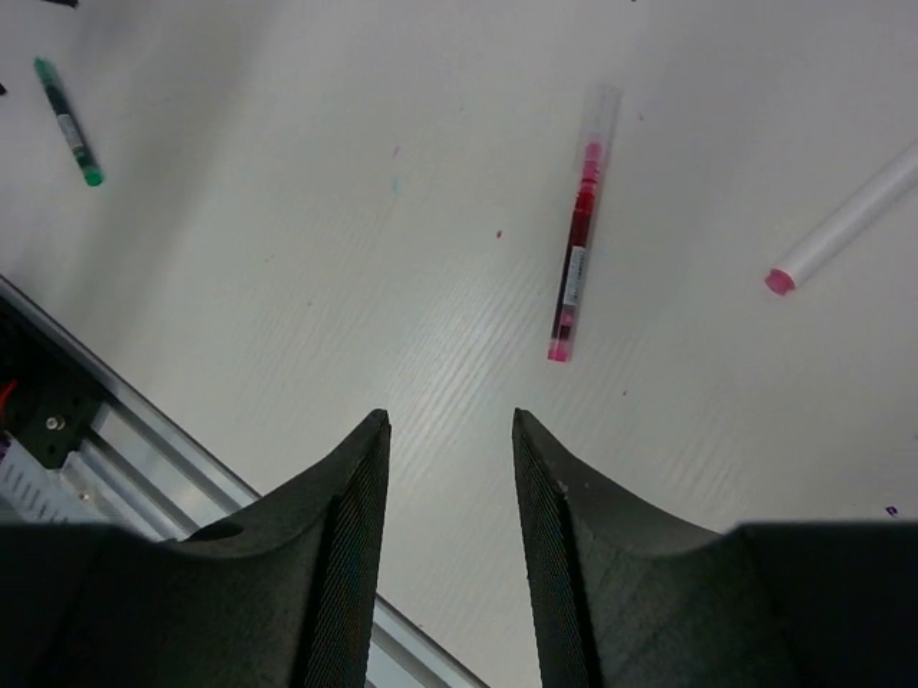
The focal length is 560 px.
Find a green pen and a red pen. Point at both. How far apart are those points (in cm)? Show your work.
Green pen: pixel (46, 72), depth ≈ 40.9 cm
Red pen: pixel (604, 99), depth ≈ 28.7 cm
Difference in the image plane ≈ 38.5 cm
Depth difference = 40.9 − 28.7 = 12.2 cm
Total distance = √(difference in the image plane² + depth difference²) = √(38.5² + 12.2²) = 40.4 cm
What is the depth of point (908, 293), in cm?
24.3
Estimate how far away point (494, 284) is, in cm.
30.1
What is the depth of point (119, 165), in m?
0.388
